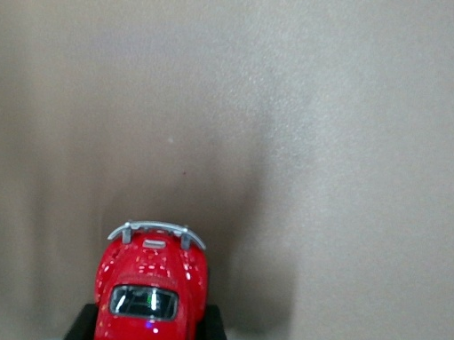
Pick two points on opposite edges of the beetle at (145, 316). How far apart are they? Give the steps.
Real span ≈ 3.9 cm
Opposite edges: (97, 315), (200, 319)
Apparent span = sqrt((200 - 97)^2 + (319 - 315)^2) = 103 px
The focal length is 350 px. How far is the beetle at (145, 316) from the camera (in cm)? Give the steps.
Distance = focal length * real span / apparent span = 350 * 3.9 / 103 = 13.3 cm
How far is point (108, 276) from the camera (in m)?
0.13
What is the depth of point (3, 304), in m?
0.16
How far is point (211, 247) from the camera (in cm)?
14.7
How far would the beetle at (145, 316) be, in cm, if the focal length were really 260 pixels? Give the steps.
Distance = focal length * real span / apparent span = 260 * 3.9 / 103 = 9.8 cm
